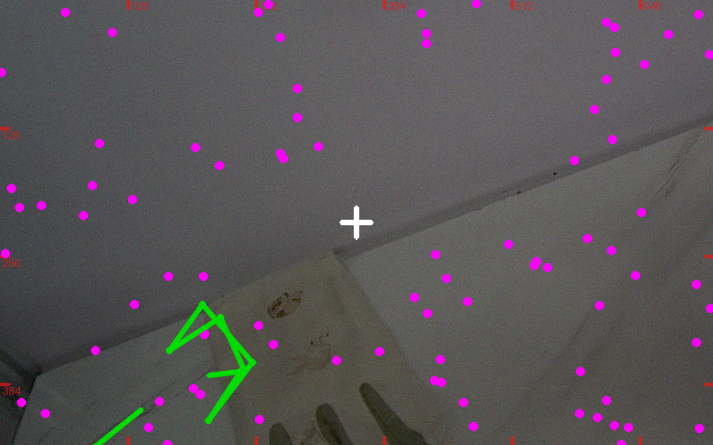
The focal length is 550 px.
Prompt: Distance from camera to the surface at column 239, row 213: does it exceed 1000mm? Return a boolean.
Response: false

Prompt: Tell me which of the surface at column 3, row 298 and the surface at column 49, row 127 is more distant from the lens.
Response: the surface at column 3, row 298

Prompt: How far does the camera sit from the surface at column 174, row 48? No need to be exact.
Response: 480mm

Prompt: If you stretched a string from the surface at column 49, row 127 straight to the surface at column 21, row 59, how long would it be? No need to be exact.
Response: 51mm

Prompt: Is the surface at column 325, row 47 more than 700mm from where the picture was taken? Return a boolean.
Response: false

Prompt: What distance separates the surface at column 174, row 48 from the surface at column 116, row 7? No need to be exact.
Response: 42mm

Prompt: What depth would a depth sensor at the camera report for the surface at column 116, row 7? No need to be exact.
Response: 462mm

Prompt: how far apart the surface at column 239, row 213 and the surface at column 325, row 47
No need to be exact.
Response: 173mm

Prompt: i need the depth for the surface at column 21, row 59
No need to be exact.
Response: 481mm

